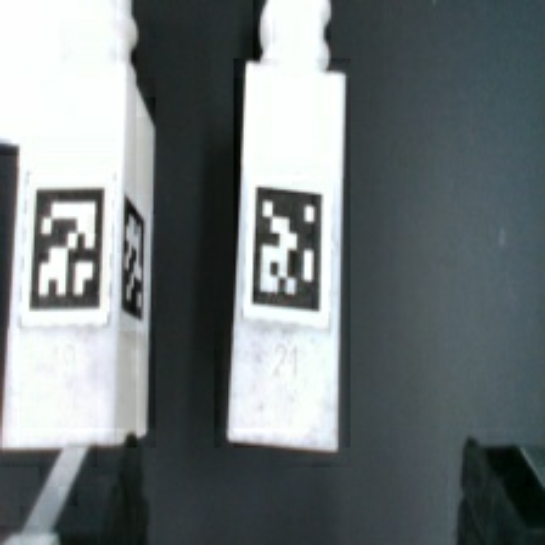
[INFO] the point at column 108, row 118 depth value: 4.4 inches
[INFO] the point at column 385, row 154 depth value: 5.8 inches
[INFO] the point at column 113, row 383 depth value: 4.1 inches
[INFO] the point at column 300, row 378 depth value: 4.2 inches
[INFO] the point at column 249, row 341 depth value: 4.2 inches
[INFO] the point at column 159, row 181 depth value: 5.6 inches
